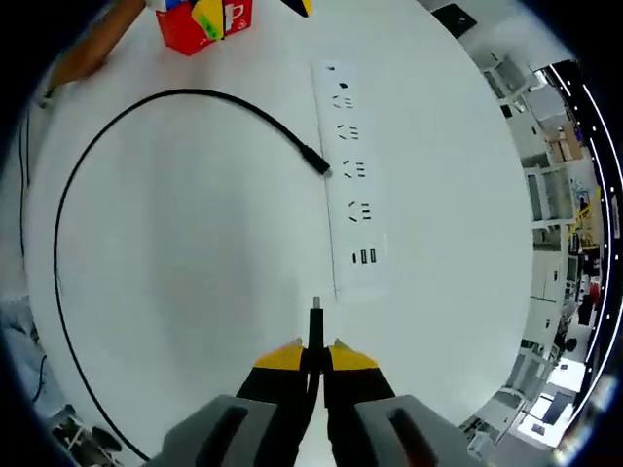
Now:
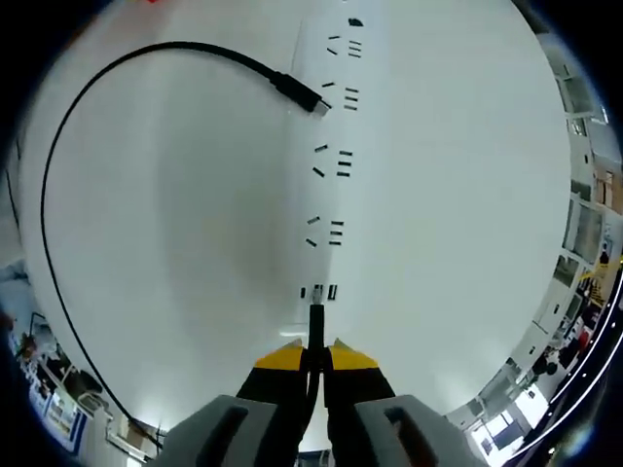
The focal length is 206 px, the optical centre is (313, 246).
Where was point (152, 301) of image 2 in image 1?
[217, 298]
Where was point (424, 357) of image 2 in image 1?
[452, 317]
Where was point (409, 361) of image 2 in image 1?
[441, 322]
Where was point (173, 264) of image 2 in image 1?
[247, 253]
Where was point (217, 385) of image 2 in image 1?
hidden
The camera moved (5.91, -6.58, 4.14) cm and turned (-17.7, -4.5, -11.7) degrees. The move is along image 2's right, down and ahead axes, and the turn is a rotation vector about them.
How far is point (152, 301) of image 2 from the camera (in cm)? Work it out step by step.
Match in image 1: (217, 298)
Lens distortion: too large to triangulate
Depth by eye ≈ 12.4 cm
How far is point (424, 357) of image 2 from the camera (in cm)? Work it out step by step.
Match in image 1: (452, 317)
Lens distortion: too large to triangulate
Depth by eye ≈ 19.0 cm
